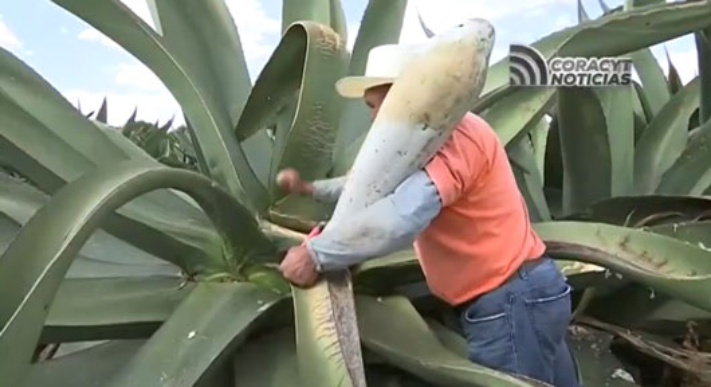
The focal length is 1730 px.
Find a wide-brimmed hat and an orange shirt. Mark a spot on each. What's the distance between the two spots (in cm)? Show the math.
Wide-brimmed hat: pixel (377, 70), depth ~ 474.2 cm
Orange shirt: pixel (475, 217), depth ~ 478.9 cm
Difference in the image plane ~ 48.3 cm
Depth difference = 478.9 - 474.2 = 4.7 cm
Straight-line distance = sqrt(difference in the image plane**2 + depth difference**2) = sqrt(48.3**2 + 4.7**2) = 48.5 cm
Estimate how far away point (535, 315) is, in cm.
482.1
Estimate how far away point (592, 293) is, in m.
5.522
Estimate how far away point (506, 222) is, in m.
4.843
